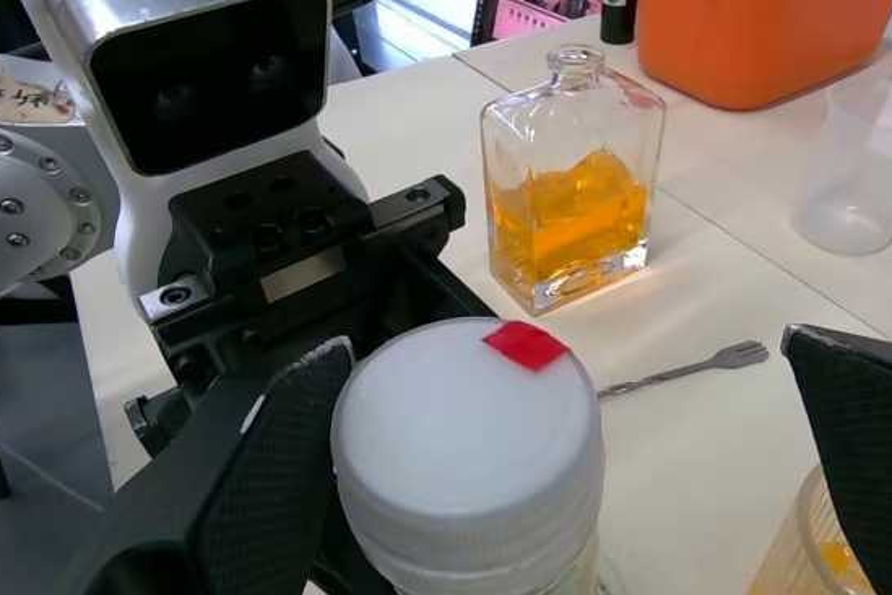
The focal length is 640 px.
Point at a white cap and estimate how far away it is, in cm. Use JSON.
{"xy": [467, 452], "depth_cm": 8.2}
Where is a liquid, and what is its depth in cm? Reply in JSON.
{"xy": [567, 228], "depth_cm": 36.8}
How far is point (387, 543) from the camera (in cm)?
8.1
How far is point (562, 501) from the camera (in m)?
0.081
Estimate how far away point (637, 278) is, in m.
0.411
